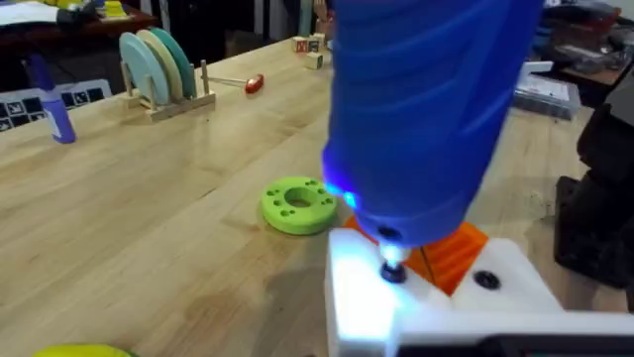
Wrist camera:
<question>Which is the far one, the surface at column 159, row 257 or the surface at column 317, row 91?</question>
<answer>The surface at column 317, row 91.</answer>
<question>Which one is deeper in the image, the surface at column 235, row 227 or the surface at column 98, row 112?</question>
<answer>The surface at column 98, row 112.</answer>
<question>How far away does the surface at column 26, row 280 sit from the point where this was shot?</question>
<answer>Roughly 32.2 cm.</answer>
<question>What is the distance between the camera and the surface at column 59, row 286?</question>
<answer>Roughly 32.0 cm.</answer>
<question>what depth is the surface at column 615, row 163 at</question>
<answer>Roughly 35.7 cm.</answer>
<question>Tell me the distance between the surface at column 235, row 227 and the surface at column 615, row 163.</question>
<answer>Roughly 39.4 cm.</answer>
